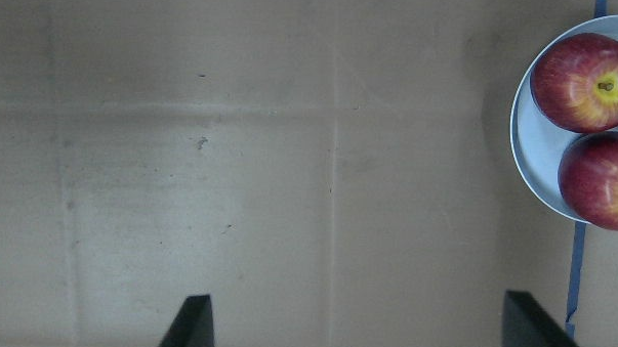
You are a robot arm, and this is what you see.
Query: Suppose the image is cut in two down the middle and only the right piece is saved. Is the apple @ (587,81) in the saved piece?
Result: yes
Query: If I slice the image with a vertical cut through the gripper, which piece, left or right, would not contain the apple?
Result: left
